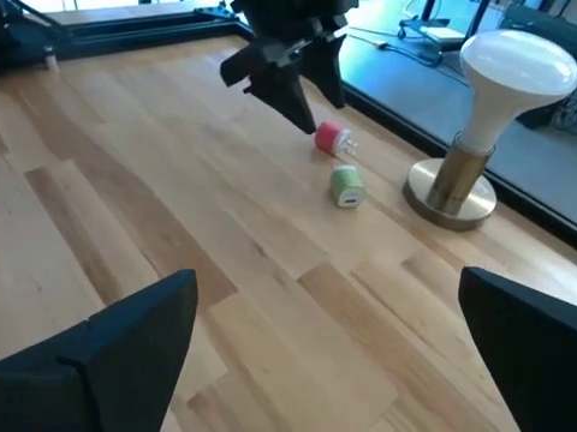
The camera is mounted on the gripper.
Q1. Say the depth of point (148, 34). (in centimeters)
A1. ~61.9cm

Q2. What's the additional depth of point (564, 192) compared with point (39, 216)? (in centimeters)
A2. ~181.5cm

Q3. Check which of point (518, 414) and point (411, 28) is farther from the camera.
A3. point (411, 28)

Q4. Determine whether point (105, 287) is positioned farther from the camera than point (403, 201). Yes or no?
A4. no

